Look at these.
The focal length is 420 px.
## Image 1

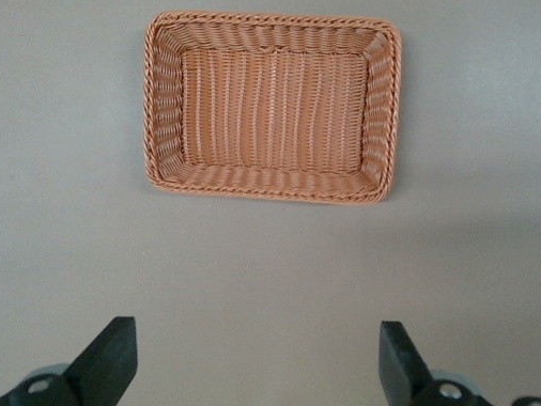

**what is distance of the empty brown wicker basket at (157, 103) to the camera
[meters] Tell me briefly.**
Estimated at 0.583 metres.

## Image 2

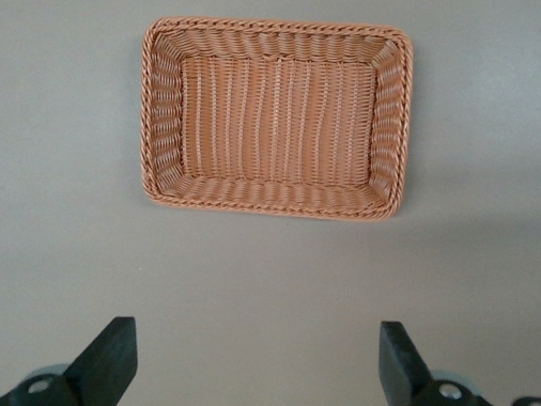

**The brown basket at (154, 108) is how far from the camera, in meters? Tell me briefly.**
Approximately 0.553 metres.

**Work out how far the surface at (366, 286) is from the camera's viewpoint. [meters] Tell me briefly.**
That's 0.607 metres.

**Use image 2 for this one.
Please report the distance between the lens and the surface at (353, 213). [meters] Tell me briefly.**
It's roughly 0.538 metres from the lens.

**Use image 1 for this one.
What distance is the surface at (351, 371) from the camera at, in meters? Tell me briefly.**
Roughly 0.664 metres.

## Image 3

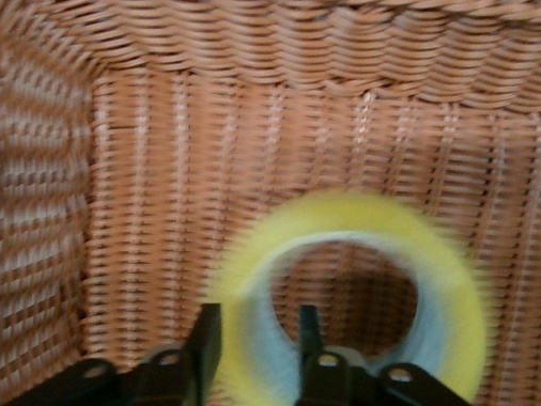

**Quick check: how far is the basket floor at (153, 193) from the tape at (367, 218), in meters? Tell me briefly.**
~0.112 metres

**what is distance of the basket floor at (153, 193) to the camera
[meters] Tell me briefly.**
Estimated at 0.217 metres.

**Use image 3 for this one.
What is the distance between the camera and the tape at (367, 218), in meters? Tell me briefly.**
Close to 0.168 metres.

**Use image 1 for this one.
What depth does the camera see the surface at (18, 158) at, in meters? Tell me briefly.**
That's 0.668 metres.

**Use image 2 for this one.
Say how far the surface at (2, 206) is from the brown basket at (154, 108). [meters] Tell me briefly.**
Around 0.306 metres.

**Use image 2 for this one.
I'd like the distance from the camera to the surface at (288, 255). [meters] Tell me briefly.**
About 0.613 metres from the camera.

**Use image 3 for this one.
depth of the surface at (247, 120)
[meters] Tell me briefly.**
It's 0.209 metres away.

